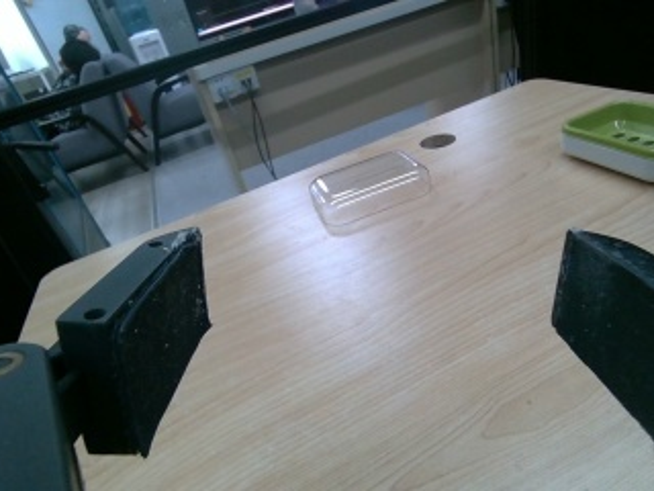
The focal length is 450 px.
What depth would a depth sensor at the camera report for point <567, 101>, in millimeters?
~620 mm
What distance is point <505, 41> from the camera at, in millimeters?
~1520 mm
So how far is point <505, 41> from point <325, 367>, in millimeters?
~1554 mm
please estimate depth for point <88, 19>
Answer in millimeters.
~3015 mm
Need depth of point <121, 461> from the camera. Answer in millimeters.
~318 mm
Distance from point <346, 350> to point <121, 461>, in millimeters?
~180 mm
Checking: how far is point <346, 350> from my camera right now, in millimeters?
~347 mm
